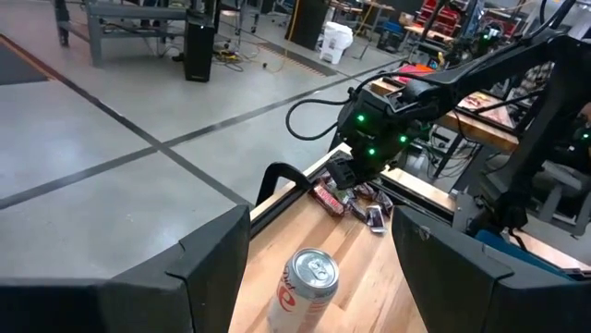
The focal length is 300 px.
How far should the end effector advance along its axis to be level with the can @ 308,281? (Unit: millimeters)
166 mm
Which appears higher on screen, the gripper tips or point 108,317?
the gripper tips
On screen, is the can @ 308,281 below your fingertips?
yes
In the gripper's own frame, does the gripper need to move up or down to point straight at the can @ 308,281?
down
